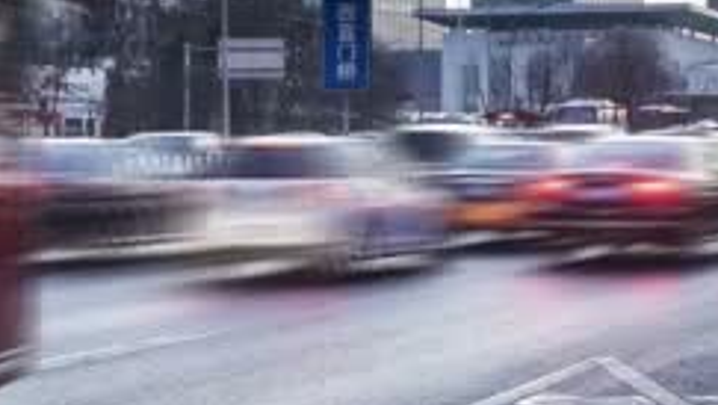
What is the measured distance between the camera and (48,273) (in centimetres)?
2332

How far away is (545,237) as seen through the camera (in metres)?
27.8

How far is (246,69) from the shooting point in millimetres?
52182

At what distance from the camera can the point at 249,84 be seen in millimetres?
76531

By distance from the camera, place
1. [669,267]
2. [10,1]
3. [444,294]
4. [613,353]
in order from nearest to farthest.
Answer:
1. [10,1]
2. [613,353]
3. [444,294]
4. [669,267]

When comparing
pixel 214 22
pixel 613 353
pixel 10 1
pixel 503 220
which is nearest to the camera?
pixel 10 1

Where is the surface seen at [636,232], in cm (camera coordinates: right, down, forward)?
(327, 35, 2305)

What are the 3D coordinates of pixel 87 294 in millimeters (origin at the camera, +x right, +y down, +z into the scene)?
(-2745, 922, 19923)

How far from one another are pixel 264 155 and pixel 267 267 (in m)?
1.68

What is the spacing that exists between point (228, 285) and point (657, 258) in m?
6.32

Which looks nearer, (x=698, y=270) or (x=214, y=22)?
(x=698, y=270)

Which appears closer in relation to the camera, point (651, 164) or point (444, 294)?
point (444, 294)

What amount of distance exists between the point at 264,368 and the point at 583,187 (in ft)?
36.6

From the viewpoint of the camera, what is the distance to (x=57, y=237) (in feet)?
79.8

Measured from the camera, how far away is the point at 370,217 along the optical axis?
2093cm

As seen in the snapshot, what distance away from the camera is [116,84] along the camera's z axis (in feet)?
230

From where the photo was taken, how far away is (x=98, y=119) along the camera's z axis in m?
75.5

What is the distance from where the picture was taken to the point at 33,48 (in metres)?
10.6

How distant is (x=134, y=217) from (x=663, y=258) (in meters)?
6.81

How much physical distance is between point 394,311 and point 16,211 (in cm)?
696

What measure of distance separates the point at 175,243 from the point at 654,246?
6.61 meters

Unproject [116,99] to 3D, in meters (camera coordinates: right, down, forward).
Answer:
(-8.69, -3.72, 70.46)
